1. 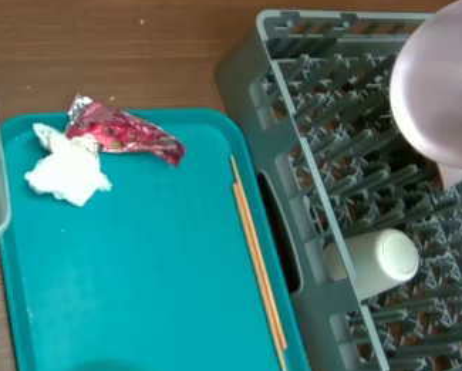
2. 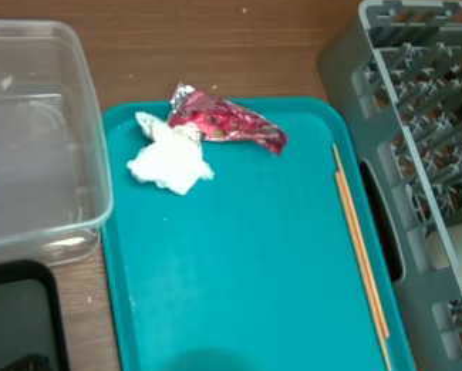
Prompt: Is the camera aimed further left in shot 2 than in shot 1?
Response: yes

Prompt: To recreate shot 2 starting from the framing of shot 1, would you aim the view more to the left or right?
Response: left

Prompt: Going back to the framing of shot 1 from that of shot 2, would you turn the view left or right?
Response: right

